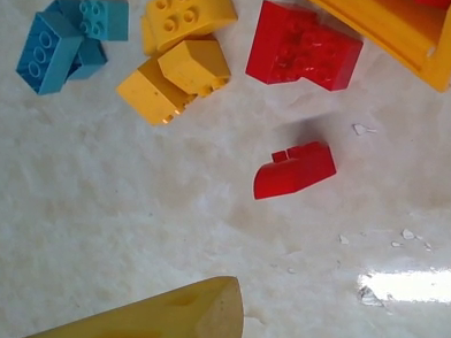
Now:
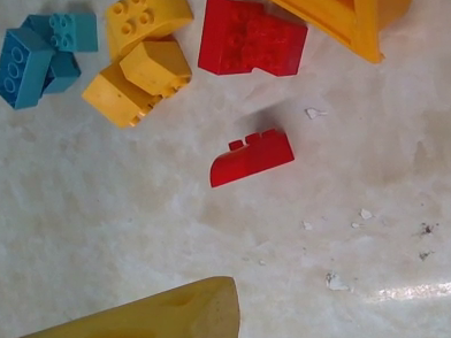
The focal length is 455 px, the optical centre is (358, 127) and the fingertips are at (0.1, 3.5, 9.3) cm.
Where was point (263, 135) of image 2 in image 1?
[307, 148]
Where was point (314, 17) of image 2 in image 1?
[384, 41]
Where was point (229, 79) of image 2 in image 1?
[274, 87]
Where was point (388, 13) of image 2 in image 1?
out of view
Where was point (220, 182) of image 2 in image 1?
[264, 194]
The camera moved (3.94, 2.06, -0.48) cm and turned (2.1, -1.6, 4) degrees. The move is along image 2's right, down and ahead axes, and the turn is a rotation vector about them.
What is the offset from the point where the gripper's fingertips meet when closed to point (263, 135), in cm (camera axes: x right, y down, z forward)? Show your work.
Same point in image 1: (307, 148)
Lens distortion: small
Corrected for the turn = (307, 148) rotated by (-2.1, 1.6, -4) degrees = (322, 168)
Parallax in x = 322 - 263 = 59 px
Pixels from centre = 322 - 358 = -36 px
Depth = (focal length * move right - pixels from centre * move ahead) / parallax = (455 * 3.94 - (-36) * (-0.48)) / 59 = (1792.7 - 17.28) / 59 = 1775.42 / 59 = 30.1 cm
Right of the camera = (x - centre x) * depth / focal length = (263 - 358) * 30.1 / 455 = -6.3 cm
Down from the camera = (y - centre y) * depth / focal length = (135 - 127) * 30.1 / 455 = 0.5 cm
Offset = (right, down, depth) - fingertips = (-6.3, 0.5, 30.1) - (0.1, 3.5, 9.3) = (-6.4, -3.0, 20.8) cm
Between the fingers? no
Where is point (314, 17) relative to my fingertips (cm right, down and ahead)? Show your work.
Same point in image 1: (384, 41)
Lens distortion: small
Corrected for the turn = (384, 41) rotated by (-2.1, 1.6, -4) degrees = (391, 56)
Parallax in x = 391 - 314 = 77 px
Pixels from centre = 391 - 358 = 33 px
Depth = (focal length * move right - pixels from centre * move ahead) / parallax = (455 * 3.94 - 33 * (-0.48)) / 77 = (1792.7 - (-15.84)) / 77 = 1808.54 / 77 = 23.5 cm
Right of the camera = (x - centre x) * depth / focal length = (314 - 358) * 23.5 / 455 = -2.3 cm
Down from the camera = (y - centre y) * depth / focal length = (17 - 127) * 23.5 / 455 = -5.7 cm
Offset = (right, down, depth) - fingertips = (-2.3, -5.7, 23.5) - (0.1, 3.5, 9.3) = (-2.4, -9.2, 14.2) cm
Between the fingers? no
